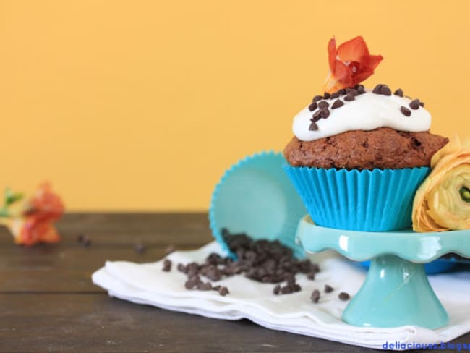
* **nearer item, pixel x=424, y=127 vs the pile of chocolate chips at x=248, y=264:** pixel x=424, y=127
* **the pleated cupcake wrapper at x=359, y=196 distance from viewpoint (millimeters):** 440
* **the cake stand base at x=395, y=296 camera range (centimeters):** 45
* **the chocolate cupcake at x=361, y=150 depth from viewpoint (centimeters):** 43
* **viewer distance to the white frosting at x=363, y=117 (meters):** 0.43
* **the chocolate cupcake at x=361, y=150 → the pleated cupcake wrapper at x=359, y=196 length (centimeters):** 2
